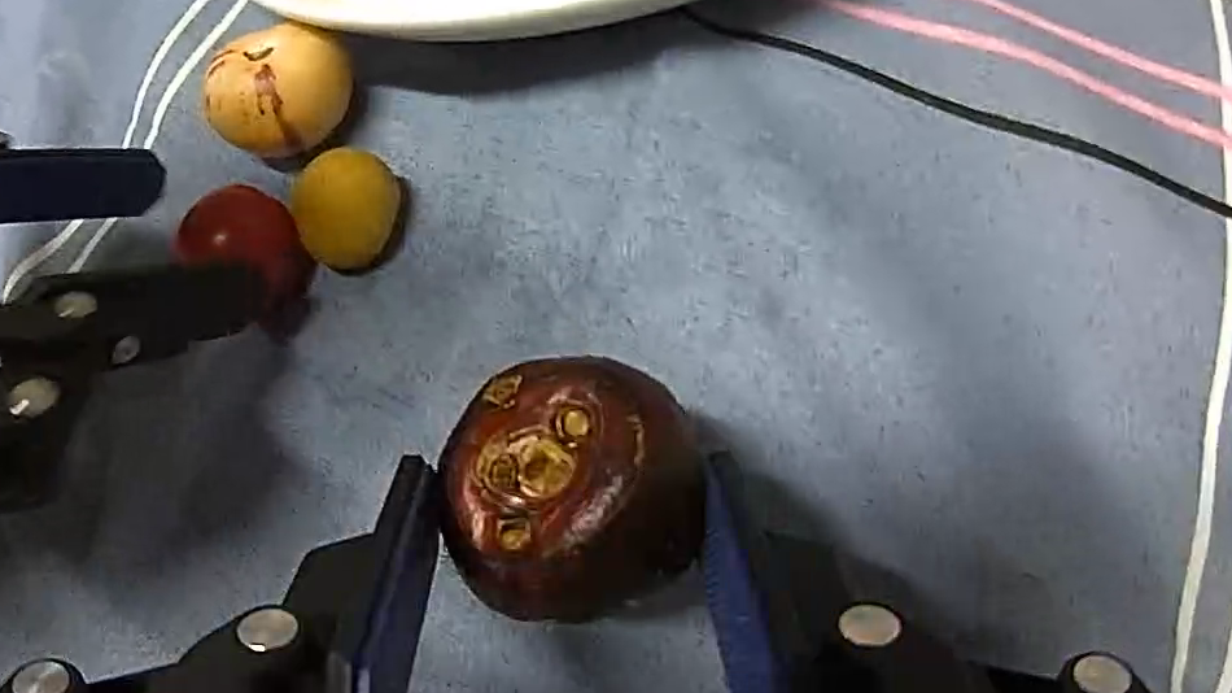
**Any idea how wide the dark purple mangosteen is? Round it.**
4 centimetres.

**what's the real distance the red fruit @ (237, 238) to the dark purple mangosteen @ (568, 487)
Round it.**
10 centimetres.

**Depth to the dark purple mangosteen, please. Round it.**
11 centimetres.

